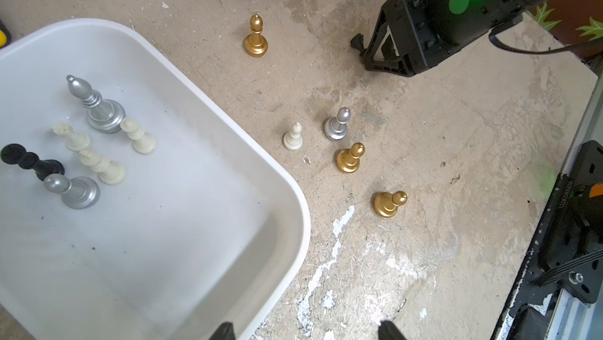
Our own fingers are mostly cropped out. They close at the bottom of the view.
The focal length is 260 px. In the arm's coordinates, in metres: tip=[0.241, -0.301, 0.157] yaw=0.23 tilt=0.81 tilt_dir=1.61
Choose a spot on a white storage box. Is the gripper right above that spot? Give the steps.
White storage box: at (149, 267)
Spot straight below the gripper: (278, 304)
Gap right in the picture ≈ -0.108 m
Gap up in the picture ≈ 0.029 m
Picture right, in the arm's axes = (cos(yaw), sin(yaw)) = (cos(0.23), sin(0.23)) = (0.974, 0.228)
Picture up, in the arm's axes = (-sin(yaw), cos(yaw)) = (-0.228, 0.974)
Move = gap right × picture right + gap up × picture up = -0.108 × (0.974, 0.228) + 0.029 × (-0.228, 0.974) = (-0.112, 0.004) m
Goal = tip + move = (0.241, -0.301) + (-0.112, 0.004) = (0.129, -0.297) m
Distance to move = √((-0.112)² + 0.004²) = 0.112 m
Lined up (within 0.02 m)? 0.112 ≥ 0.02, so no
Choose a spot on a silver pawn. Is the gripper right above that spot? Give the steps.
Silver pawn: at (73, 191)
Spot straight below the gripper: (278, 304)
Gap right in the picture ≈ -0.165 m
Gap up in the picture ≈ 0.082 m
Picture right, in the arm's axes = (cos(yaw), sin(yaw)) = (cos(0.23), sin(0.23)) = (0.974, 0.228)
Picture up, in the arm's axes = (-sin(yaw), cos(yaw)) = (-0.228, 0.974)
Move = gap right × picture right + gap up × picture up = -0.165 × (0.974, 0.228) + 0.082 × (-0.228, 0.974) = (-0.179, 0.042) m
Goal = tip + move = (0.241, -0.301) + (-0.179, 0.042) = (0.062, -0.259) m
Distance to move = √((-0.179)² + 0.042²) = 0.184 m
Lined up (within 0.02 m)? 0.184 ≥ 0.02, so no
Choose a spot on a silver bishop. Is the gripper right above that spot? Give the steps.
Silver bishop: at (98, 105)
Spot straight below the gripper: (278, 304)
Gap right in the picture ≈ -0.156 m
Gap up in the picture ≈ 0.150 m
Picture right, in the arm's axes = (cos(yaw), sin(yaw)) = (cos(0.23), sin(0.23)) = (0.974, 0.228)
Picture up, in the arm's axes = (-sin(yaw), cos(yaw)) = (-0.228, 0.974)
Move = gap right × picture right + gap up × picture up = -0.156 × (0.974, 0.228) + 0.150 × (-0.228, 0.974) = (-0.186, 0.111) m
Goal = tip + move = (0.241, -0.301) + (-0.186, 0.111) = (0.055, -0.190) m
Distance to move = √((-0.186)² + 0.111²) = 0.217 m
Lined up (within 0.02 m)? 0.217 ≥ 0.02, so no
